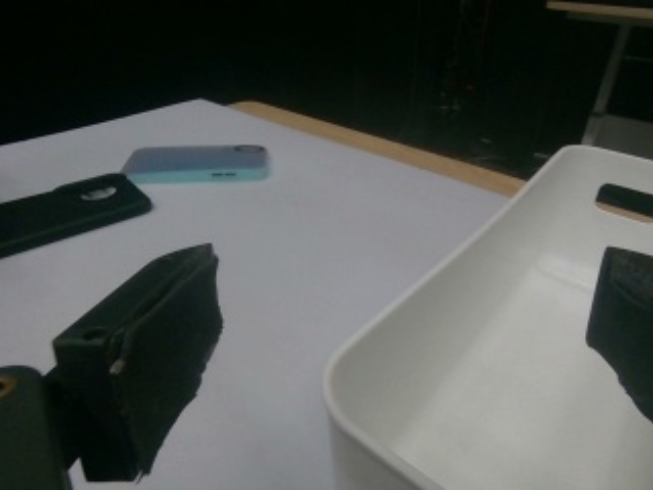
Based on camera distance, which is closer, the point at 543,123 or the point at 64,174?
the point at 64,174

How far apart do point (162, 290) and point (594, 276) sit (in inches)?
12.84

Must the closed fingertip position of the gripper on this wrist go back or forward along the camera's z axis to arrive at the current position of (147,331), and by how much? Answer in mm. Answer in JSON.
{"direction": "back", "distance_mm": 42}

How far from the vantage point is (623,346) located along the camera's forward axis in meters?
0.081

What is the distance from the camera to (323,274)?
33.0 centimetres

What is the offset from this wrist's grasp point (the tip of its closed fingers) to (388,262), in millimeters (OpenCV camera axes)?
(32, 5, 231)

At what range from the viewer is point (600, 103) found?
4.615ft

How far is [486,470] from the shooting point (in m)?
0.203

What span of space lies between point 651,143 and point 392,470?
1700mm

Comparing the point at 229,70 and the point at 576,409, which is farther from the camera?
the point at 229,70

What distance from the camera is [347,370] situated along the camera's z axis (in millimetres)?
146

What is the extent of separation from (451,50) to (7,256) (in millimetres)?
1942

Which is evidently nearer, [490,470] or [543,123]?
[490,470]

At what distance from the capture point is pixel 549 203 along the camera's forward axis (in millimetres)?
300

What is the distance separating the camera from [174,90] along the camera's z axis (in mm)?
1344

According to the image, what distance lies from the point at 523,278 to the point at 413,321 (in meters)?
0.172

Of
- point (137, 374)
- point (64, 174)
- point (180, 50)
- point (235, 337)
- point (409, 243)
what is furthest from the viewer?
point (180, 50)

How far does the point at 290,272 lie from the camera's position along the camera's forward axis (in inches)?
13.11

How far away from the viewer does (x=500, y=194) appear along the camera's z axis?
44.1cm

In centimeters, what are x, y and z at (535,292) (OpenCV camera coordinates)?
(15.0, 3.4, 30.6)

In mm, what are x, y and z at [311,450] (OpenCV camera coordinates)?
(-7, 99, 215)

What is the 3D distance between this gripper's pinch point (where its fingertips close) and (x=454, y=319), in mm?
119

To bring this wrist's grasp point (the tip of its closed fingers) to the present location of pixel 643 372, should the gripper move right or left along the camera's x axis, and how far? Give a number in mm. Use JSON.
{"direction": "right", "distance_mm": 41}

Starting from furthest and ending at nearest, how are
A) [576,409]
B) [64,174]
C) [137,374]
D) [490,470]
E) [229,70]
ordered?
[229,70] > [64,174] > [576,409] > [490,470] > [137,374]

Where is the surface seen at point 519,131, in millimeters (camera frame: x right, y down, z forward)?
(811, -476, 1801)

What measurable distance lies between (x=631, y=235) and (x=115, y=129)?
58.0 centimetres

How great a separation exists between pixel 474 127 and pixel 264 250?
196.2 cm
